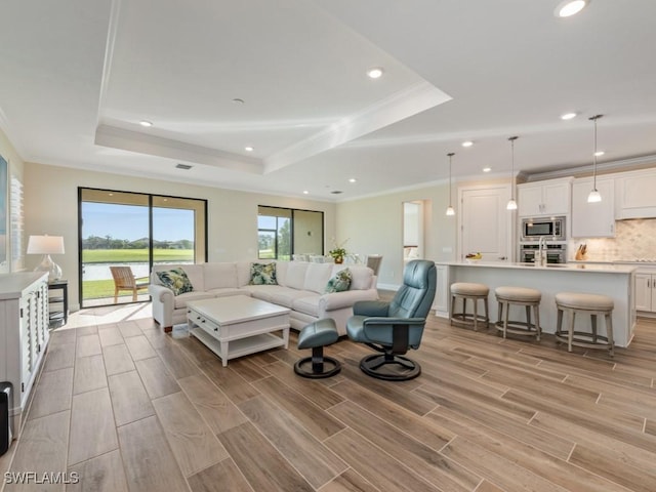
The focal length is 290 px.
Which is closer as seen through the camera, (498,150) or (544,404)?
(544,404)

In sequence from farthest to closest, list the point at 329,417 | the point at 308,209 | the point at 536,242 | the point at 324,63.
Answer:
1. the point at 308,209
2. the point at 536,242
3. the point at 324,63
4. the point at 329,417

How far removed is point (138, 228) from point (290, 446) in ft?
19.2

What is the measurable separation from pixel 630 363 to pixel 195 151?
645cm

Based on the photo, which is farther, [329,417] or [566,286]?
[566,286]

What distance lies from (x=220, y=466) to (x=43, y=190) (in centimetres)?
577

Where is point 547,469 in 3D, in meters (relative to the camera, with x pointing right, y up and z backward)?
(1.20, -1.22, -1.58)

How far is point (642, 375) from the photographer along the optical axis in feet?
8.86

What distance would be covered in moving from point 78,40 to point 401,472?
3461 millimetres

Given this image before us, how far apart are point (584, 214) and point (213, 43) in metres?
6.30

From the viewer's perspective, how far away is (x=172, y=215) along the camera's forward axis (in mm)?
6465

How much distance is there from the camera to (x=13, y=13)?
5.86ft

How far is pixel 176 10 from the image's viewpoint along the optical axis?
2062 millimetres

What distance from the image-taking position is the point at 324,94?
10.6 feet

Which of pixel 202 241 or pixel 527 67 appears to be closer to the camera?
pixel 527 67

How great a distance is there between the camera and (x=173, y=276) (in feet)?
14.5

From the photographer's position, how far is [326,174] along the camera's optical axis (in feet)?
19.4

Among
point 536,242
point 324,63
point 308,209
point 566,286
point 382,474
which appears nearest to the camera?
point 382,474

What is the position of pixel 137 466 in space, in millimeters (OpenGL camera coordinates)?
(-1040, -1209, -1594)

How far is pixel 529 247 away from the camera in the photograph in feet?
18.7

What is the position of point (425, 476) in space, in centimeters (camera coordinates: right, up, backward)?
(52, -122, -154)

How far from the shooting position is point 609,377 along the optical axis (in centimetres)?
266

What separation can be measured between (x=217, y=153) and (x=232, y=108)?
1933 millimetres
